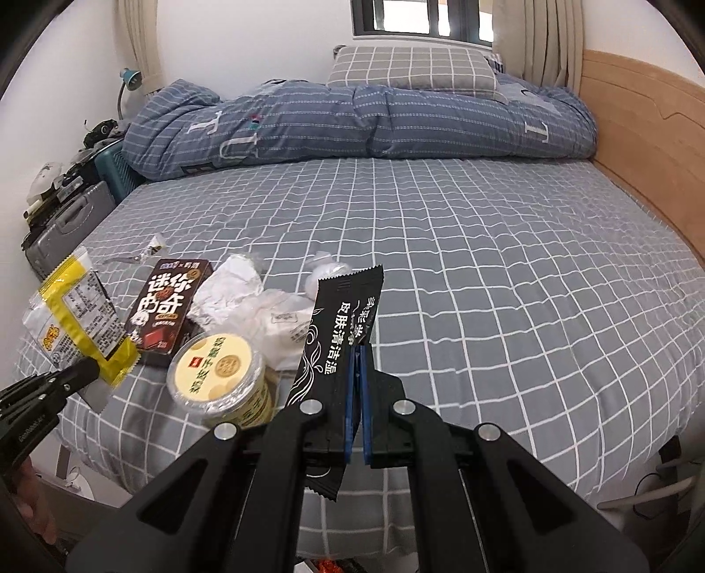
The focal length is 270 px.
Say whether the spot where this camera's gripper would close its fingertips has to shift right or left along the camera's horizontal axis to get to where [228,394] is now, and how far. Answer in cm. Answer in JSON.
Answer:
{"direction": "left", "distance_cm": 9.4}

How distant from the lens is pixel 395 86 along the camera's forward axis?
0.709 meters

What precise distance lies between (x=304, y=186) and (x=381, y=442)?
0.632 metres

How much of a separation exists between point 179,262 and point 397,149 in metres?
0.646

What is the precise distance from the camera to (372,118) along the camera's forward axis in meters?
0.653

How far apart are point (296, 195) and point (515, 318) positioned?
50.3 cm

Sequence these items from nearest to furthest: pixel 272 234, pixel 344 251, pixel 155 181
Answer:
pixel 344 251
pixel 272 234
pixel 155 181

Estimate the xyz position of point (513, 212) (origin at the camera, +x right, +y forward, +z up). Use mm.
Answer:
(316, 476, 152)

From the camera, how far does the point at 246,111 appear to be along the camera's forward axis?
665 mm

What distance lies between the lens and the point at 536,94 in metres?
0.714

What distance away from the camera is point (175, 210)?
1.949ft

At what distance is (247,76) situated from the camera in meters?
0.879

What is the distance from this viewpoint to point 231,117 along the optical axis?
672 millimetres

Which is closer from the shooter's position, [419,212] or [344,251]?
[344,251]

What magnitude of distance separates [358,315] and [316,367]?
0.034 m

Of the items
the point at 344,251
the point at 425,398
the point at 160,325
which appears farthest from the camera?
the point at 344,251

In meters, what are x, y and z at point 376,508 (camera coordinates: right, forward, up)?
(0.014, 0.159, -0.172)

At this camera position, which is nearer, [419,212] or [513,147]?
[419,212]

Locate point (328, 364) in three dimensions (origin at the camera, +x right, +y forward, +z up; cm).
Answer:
(-1.5, 12.8, -3.8)

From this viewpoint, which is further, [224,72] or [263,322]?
[224,72]

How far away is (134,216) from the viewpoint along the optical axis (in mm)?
615

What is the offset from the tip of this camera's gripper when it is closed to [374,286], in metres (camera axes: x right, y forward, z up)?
(0.007, 0.018, 0.037)

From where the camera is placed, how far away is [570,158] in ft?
2.529

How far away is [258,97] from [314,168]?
1.099 feet

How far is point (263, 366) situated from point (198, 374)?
5.5 cm

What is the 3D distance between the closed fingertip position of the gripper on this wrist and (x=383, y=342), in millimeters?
151

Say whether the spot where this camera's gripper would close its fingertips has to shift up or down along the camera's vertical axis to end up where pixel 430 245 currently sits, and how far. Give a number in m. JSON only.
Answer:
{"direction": "up", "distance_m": 0.099}
